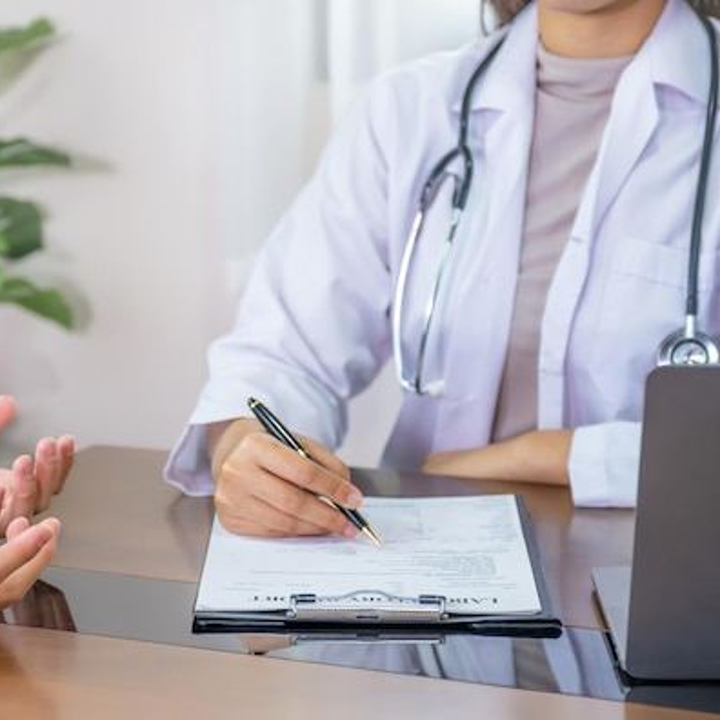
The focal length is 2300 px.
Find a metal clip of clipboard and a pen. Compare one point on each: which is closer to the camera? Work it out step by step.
Metal clip of clipboard: pixel (368, 608), depth: about 139.9 cm
Pen: pixel (304, 453), depth: about 162.4 cm
Compare the depths: 139.9 < 162.4
Answer: metal clip of clipboard
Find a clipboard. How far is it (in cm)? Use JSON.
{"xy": [368, 597], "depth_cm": 141.6}
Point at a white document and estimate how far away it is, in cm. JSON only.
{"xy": [399, 568], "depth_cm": 147.7}
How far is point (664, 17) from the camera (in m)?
1.980
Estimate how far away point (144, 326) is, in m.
3.218
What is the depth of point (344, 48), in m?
2.941
